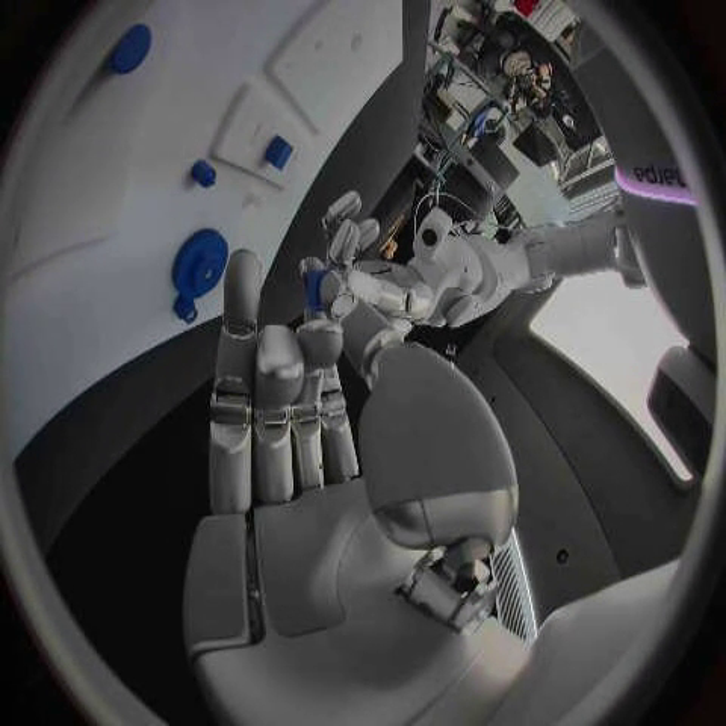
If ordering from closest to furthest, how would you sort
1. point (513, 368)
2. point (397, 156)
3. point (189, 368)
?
point (189, 368), point (397, 156), point (513, 368)

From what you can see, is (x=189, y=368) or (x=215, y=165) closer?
(x=215, y=165)

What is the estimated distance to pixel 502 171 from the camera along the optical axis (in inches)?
30.33

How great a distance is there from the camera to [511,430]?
64.32 inches

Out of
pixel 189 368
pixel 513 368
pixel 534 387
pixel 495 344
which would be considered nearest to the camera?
pixel 189 368

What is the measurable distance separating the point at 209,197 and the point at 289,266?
26.2 centimetres

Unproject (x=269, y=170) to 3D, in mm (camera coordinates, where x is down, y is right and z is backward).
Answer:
(-152, -86, -157)

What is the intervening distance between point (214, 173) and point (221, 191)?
3.3cm

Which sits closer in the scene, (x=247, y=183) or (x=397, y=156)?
(x=247, y=183)

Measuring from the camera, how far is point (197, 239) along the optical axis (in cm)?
13.4

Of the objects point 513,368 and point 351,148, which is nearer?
point 351,148

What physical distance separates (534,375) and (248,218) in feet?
7.54

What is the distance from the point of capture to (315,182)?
0.25 m

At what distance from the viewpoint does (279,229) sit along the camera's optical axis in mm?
258

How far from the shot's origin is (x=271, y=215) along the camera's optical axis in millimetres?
221

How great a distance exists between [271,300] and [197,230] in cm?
27.7

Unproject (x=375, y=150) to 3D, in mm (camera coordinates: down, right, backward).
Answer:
(-339, 37, -323)

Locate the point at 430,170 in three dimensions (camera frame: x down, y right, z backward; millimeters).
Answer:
(-847, 401, -891)

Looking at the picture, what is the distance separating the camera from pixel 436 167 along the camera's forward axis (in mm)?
878

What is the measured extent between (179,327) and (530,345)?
2.57 m

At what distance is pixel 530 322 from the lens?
6.022ft

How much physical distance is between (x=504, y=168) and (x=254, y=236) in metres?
1.32

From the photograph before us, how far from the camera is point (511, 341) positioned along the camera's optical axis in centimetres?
200.4
